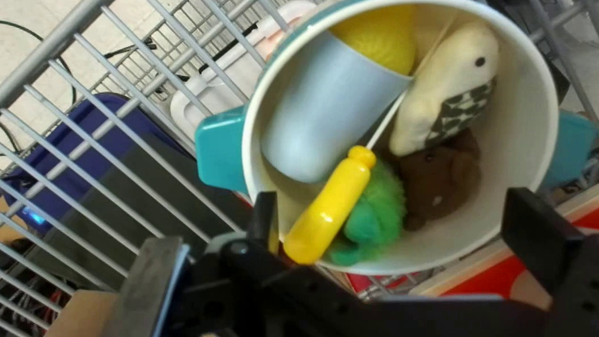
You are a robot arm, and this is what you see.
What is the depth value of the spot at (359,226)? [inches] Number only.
7.3

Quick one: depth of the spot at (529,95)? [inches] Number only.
6.2

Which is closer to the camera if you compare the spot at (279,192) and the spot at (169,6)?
spot at (279,192)

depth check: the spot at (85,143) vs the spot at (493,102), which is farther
spot at (85,143)

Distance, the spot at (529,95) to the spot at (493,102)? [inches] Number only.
0.8

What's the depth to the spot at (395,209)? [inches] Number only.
7.5

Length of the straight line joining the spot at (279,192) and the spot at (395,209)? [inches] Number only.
2.2

